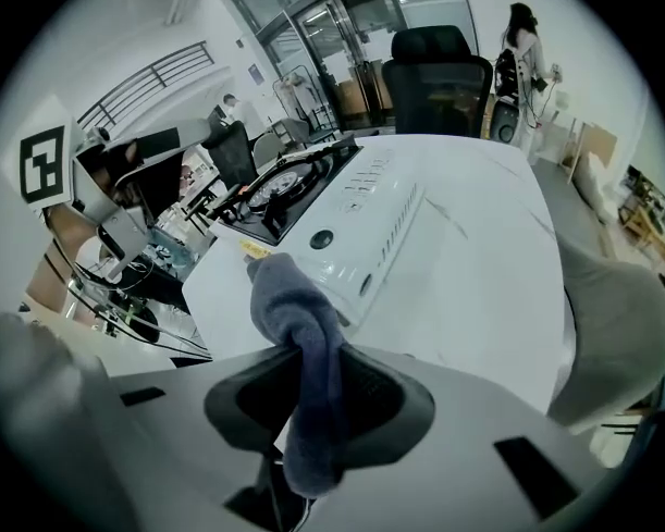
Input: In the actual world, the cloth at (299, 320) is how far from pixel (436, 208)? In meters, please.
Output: Best guess: 0.254 meters.
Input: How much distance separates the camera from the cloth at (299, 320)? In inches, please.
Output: Approximately 3.8 inches.
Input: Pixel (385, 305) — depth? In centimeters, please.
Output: Roughly 17.9 centimeters from the viewpoint.
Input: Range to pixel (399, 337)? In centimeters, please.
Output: Pixel (399, 337) sits about 15.6 centimeters away.
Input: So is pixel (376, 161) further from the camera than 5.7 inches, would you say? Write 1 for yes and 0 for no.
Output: 1
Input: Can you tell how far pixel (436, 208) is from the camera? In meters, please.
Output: 0.225 meters.
